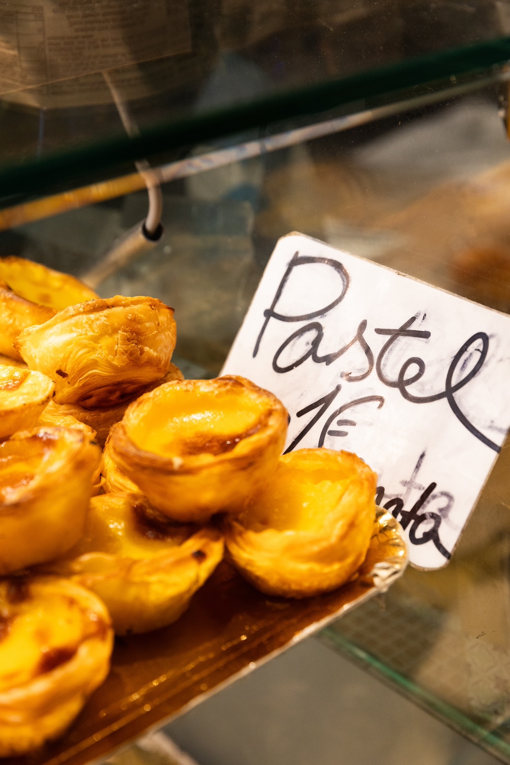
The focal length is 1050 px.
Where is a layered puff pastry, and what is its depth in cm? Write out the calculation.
Location: (201, 445)
Edge pixels: (116, 463), (286, 425)
Span in the image = sqrt((286 - 116)**2 + (463 - 425)**2) = 174 px
True span ~ 7.4 cm
Depth = focal length * true span / span in the image = 1050 * 7.4 / 174 = 44.7 cm
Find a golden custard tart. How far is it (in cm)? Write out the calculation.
Location: (139, 562)
Edge pixels: (75, 546), (210, 575)
Span in the image = sqrt((210 - 75)**2 + (575 - 546)**2) = 138 px
True span ~ 5.6 cm
Depth = focal length * true span / span in the image = 1050 * 5.6 / 138 = 42.6 cm
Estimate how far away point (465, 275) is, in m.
0.563
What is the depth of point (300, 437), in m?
0.572
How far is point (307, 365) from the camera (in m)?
0.587
